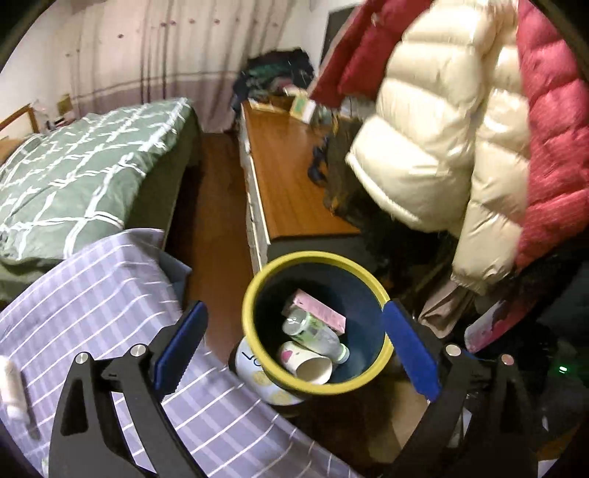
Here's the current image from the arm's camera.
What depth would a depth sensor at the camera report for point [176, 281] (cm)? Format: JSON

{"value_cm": 39.1}

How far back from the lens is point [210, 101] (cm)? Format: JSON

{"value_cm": 212.4}

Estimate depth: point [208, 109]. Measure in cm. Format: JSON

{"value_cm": 218.0}

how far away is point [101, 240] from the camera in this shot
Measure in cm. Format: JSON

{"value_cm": 23.7}

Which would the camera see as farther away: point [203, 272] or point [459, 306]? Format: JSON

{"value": "point [203, 272]"}

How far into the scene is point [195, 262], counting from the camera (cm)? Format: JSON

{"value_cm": 120.1}

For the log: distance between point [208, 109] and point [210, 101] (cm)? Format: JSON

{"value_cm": 9.8}

